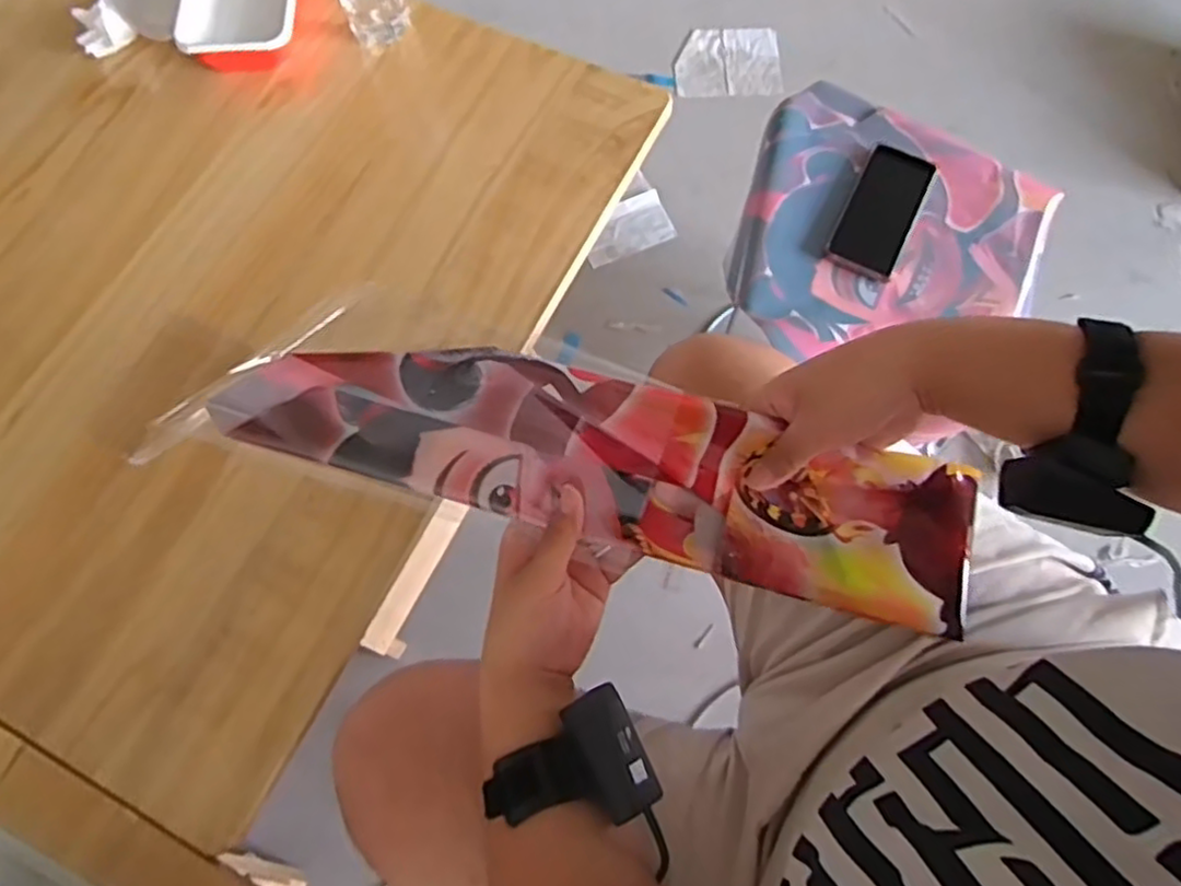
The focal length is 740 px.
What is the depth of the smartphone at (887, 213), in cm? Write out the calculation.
Edge pixels: (906, 152), (854, 271)
True size parallel to the image plane ~ 14.3 cm
Size in pixels = sqrt((906 - 854)**2 + (271 - 152)**2) = 130 px
Depth = focal length * true size / size in pixels = 740 * 14.3 / 130 = 81.4 cm
